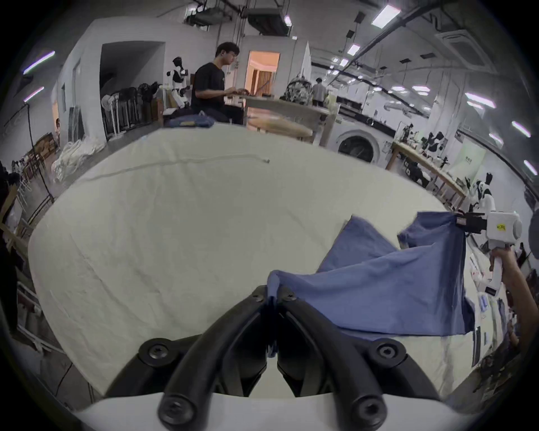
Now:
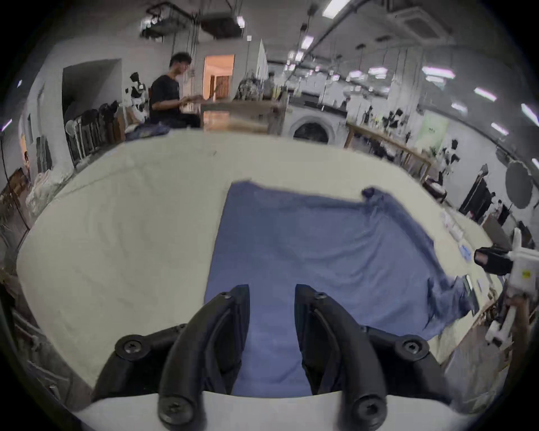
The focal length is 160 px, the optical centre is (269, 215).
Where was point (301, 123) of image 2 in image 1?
[348, 135]
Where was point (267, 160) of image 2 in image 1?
[322, 179]
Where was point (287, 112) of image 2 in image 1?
[336, 122]
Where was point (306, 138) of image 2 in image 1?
[349, 151]
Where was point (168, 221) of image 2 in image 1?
[217, 246]
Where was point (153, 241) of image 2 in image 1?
[199, 271]
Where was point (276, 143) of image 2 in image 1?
[328, 157]
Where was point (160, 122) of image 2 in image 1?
[201, 111]
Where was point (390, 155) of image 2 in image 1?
[425, 179]
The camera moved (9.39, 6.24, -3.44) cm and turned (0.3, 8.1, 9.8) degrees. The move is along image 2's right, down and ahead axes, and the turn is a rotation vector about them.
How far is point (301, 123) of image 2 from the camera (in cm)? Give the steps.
Same point in image 1: (348, 135)
Lens distortion: too large to triangulate
Estimated depth ≈ 130.0 cm
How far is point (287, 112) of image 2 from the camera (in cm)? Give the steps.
Same point in image 1: (336, 122)
Lens distortion: too large to triangulate
Estimated depth ≈ 122.7 cm
